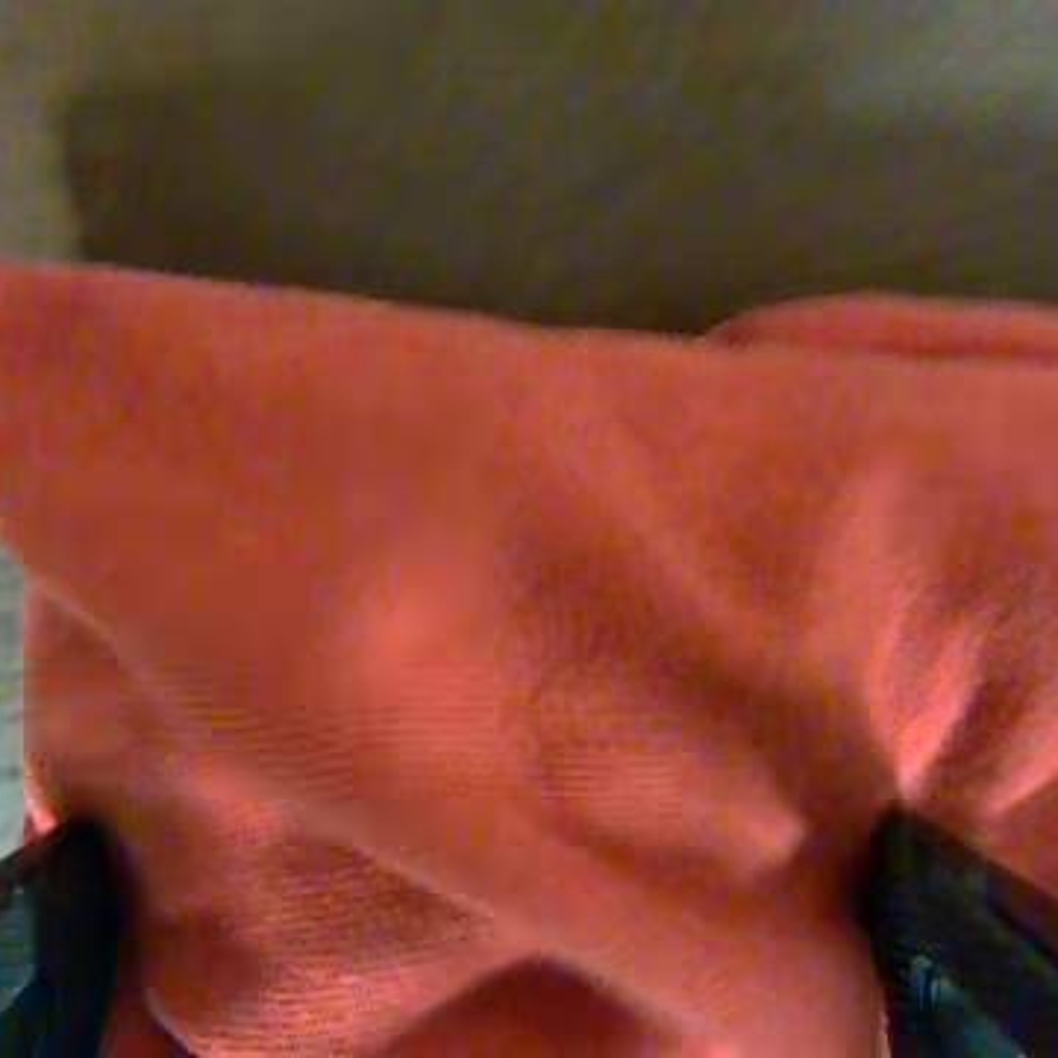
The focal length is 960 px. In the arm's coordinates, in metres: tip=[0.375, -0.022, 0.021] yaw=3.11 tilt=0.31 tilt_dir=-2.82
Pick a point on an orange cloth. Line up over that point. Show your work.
Orange cloth: pixel (524, 589)
Spot straight below the gripper: (488, 868)
Offset right in the image ≈ 0.004 m
Offset up in the image ≈ 0.028 m
Image right, in the arm's axes = (cos(yaw), sin(yaw)) = (cos(3.11), sin(3.11)) = (-1.000, 0.032)
Image up, in the arm's axes = (-sin(yaw), cos(yaw)) = (-0.032, -1.000)
Move = offset right · image right + offset up · image up = 0.004 · (-1.000, 0.032) + 0.028 · (-0.032, -1.000) = (-0.005, -0.028) m
Target = tip + move = (0.375, -0.022) + (-0.005, -0.028) = (0.370, -0.050) m
Length of the move = √((-0.005)² + (-0.028)²) = 0.028 m
Lined up before moving (within 0.02 m)? 0.028 ≥ 0.02, so no
